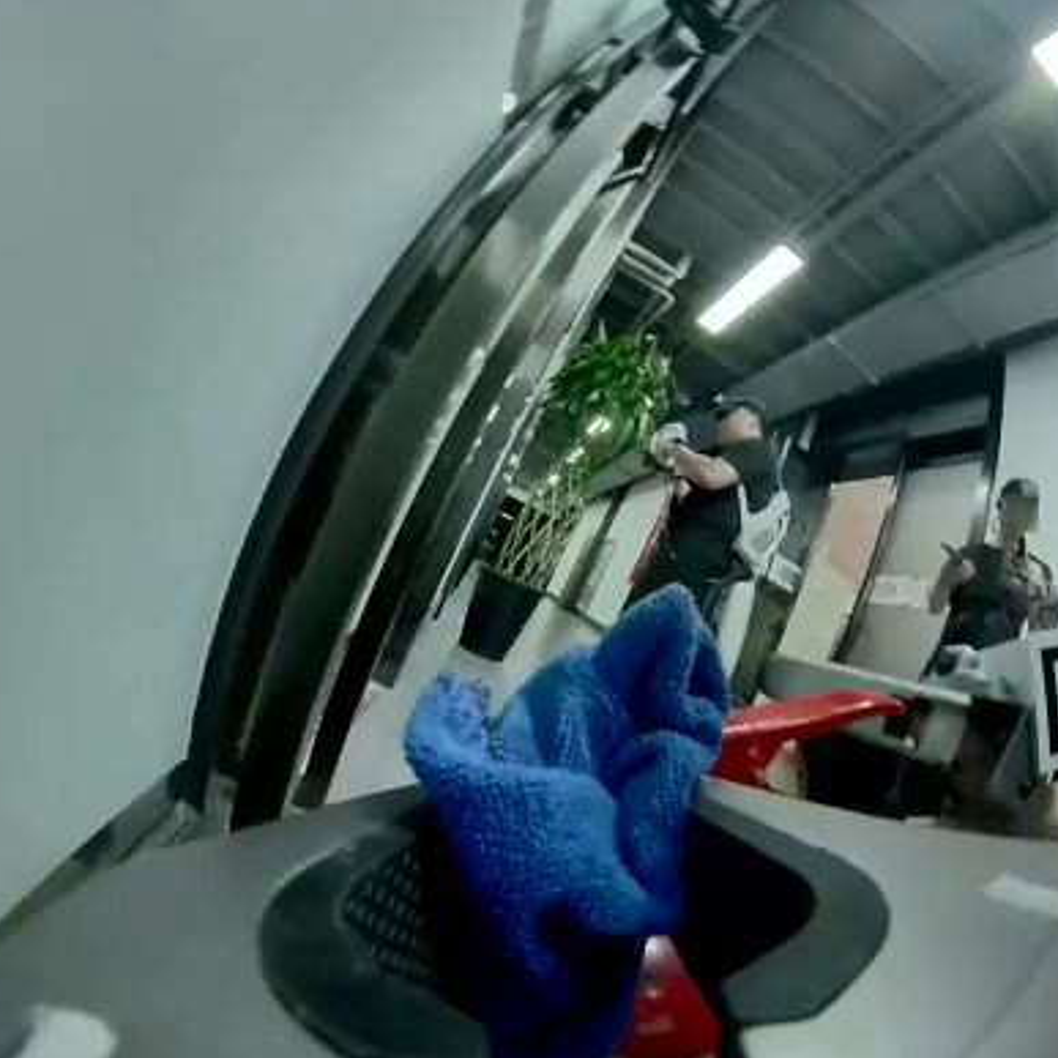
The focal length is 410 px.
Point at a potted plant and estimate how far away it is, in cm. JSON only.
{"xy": [608, 397], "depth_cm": 179.5}
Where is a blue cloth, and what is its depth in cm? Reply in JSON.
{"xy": [564, 802], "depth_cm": 8.0}
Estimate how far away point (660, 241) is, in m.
2.72
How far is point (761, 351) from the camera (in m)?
3.42
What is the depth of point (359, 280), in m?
0.23
